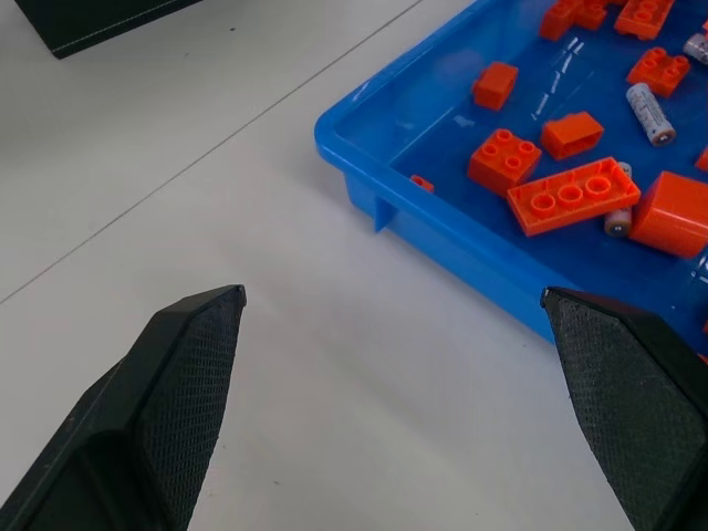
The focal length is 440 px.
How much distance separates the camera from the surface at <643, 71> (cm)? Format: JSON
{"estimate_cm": 29.2}
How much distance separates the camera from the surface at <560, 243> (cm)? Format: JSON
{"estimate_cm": 23.9}
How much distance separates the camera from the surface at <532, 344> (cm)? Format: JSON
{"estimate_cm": 21.6}
